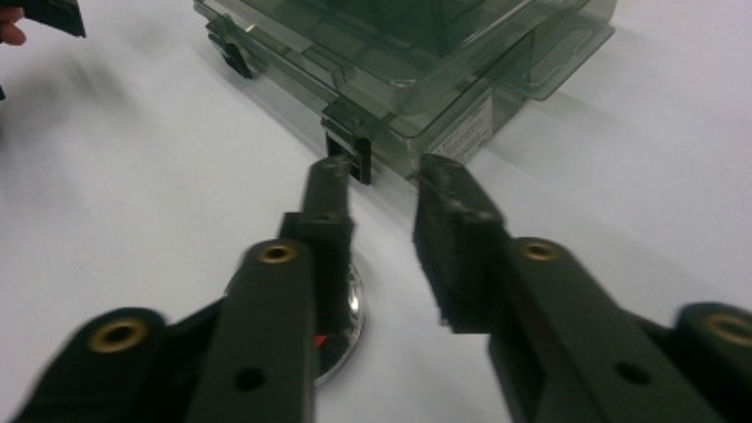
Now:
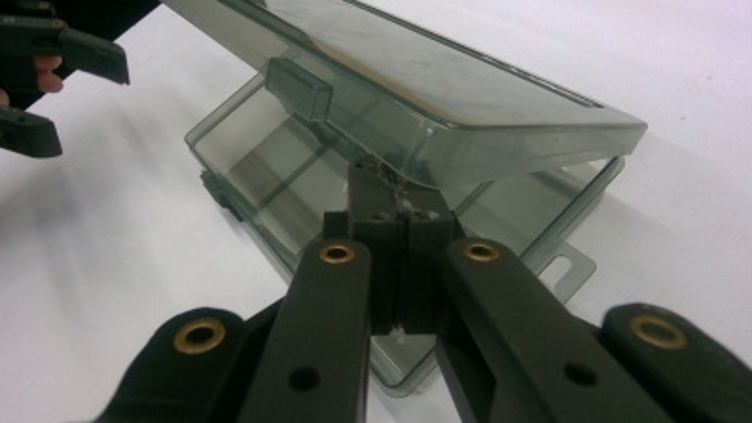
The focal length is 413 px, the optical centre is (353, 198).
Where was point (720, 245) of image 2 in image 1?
[731, 42]
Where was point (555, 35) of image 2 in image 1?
out of view
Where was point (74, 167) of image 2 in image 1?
[70, 65]
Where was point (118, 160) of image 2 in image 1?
[116, 52]
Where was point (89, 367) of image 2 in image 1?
[88, 221]
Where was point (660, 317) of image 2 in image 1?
on the gripper
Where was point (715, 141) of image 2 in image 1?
out of view
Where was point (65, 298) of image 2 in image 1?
[61, 170]
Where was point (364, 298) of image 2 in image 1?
on the gripper
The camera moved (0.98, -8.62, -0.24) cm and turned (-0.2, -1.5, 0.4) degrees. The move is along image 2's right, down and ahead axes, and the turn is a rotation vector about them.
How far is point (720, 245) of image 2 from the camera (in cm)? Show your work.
Same point in image 1: (731, 42)
Lens distortion: small
Corrected for the turn = (731, 42) rotated by (0.2, 1.5, -0.4) degrees = (751, 34)
Parallax in y = 34 - 245 = -211 px
Pixels from centre = 34 - 198 = -164 px
Depth = (focal length * move down - pixels from centre * move ahead) / parallax = (413 * (-8.62) - (-164) * (-0.24)) / (-211) = (-3560.06 - 39.36) / (-211) = -3599.42 / (-211) = 17.1 cm
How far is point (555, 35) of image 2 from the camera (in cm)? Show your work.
Same point in image 1: out of view, so can't triangulate
Estimated depth ≈ 25.3 cm
